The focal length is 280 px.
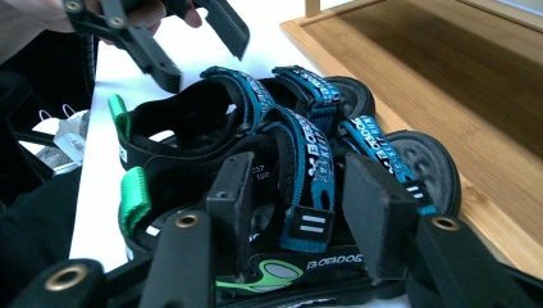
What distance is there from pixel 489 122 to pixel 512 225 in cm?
9.0

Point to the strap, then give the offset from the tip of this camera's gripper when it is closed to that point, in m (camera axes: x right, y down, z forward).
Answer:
(310,179), offset (0.007, 0.004, 0.001)

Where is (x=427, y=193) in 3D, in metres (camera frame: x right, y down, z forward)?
(0.071, 0.018, 0.126)

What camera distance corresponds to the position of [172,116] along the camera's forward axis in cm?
18.4

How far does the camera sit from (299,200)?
10.8 centimetres

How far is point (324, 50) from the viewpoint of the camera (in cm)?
30.4

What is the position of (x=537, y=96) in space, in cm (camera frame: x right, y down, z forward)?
(21.2, -4.5, 22.0)

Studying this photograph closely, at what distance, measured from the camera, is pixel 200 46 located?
0.390 meters

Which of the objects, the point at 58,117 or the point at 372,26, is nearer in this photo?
the point at 372,26

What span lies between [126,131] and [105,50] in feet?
1.221

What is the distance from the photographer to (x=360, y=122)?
156mm

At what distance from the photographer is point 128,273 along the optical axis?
0.207 ft

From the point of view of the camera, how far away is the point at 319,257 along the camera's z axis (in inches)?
4.63

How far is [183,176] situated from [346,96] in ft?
0.443

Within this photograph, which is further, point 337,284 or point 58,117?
point 58,117

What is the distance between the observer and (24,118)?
3.263 feet

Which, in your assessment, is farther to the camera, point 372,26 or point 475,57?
point 372,26

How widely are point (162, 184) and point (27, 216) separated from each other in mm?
282
